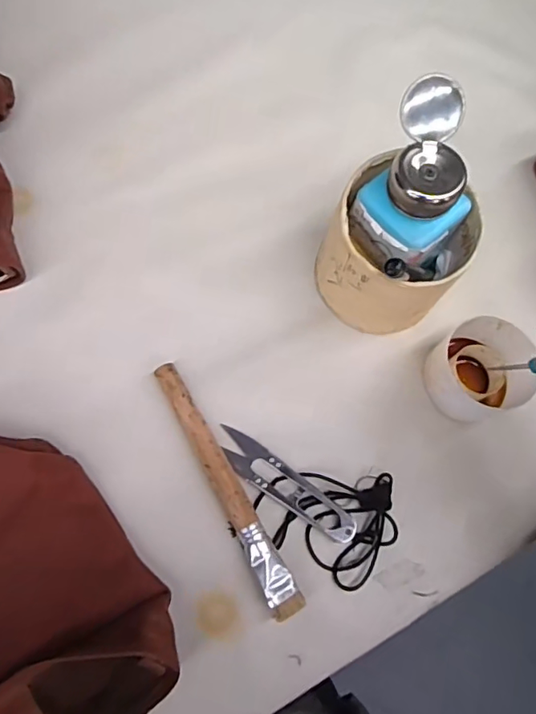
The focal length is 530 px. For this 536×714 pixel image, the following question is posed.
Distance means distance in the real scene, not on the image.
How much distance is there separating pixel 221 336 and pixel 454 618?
841 millimetres

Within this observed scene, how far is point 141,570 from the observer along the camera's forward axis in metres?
0.299

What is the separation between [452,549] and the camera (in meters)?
0.333

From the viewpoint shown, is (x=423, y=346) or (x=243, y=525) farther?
(x=423, y=346)

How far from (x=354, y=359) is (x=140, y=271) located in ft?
0.530

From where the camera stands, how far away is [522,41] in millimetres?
451

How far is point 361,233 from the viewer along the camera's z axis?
0.320 metres

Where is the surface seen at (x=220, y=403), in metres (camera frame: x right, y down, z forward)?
(-0.031, 0.030, 0.344)

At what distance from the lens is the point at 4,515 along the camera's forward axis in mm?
292

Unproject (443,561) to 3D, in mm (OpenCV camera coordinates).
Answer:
(109, 128, 328)

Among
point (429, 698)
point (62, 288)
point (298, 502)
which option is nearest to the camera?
point (298, 502)

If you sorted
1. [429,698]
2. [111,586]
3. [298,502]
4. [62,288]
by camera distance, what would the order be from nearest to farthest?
[111,586], [298,502], [62,288], [429,698]

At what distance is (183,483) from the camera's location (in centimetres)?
31.8

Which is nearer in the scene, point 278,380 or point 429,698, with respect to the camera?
point 278,380

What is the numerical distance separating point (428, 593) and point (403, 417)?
0.353 feet

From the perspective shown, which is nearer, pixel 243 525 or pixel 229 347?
pixel 243 525

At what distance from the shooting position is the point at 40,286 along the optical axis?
0.357 meters

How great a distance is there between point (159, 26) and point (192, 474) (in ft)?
1.238

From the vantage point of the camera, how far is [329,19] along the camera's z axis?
1.465 feet

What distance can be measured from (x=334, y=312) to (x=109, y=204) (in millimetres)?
182

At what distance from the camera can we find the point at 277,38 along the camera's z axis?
1.447 feet

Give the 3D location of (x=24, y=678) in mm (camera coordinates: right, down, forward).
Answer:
(-118, 156, 255)

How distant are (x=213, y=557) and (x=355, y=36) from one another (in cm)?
41.6
